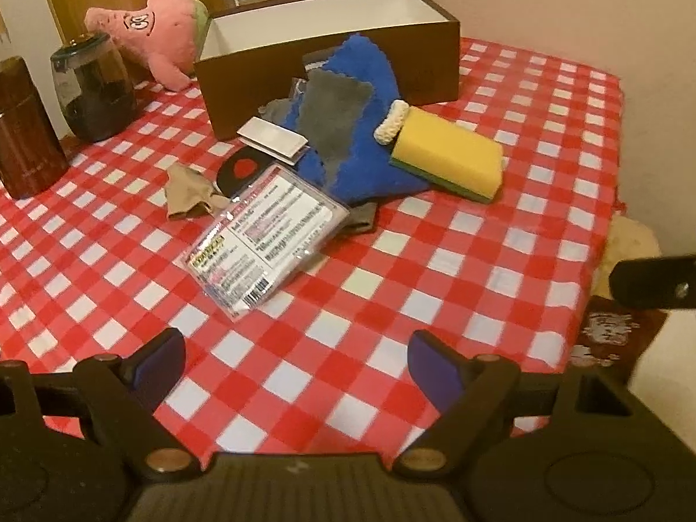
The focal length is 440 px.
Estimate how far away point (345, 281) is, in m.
0.371
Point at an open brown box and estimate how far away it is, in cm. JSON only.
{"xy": [424, 62], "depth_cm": 51.4}
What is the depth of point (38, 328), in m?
0.375
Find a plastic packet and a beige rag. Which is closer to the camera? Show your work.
Plastic packet: at (265, 239), depth ≈ 39.4 cm
Beige rag: at (188, 194), depth ≈ 45.2 cm
Comparison: 39.4 < 45.2
Closer to the camera: plastic packet
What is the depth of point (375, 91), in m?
0.450
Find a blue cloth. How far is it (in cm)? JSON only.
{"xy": [368, 92], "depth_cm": 45.3}
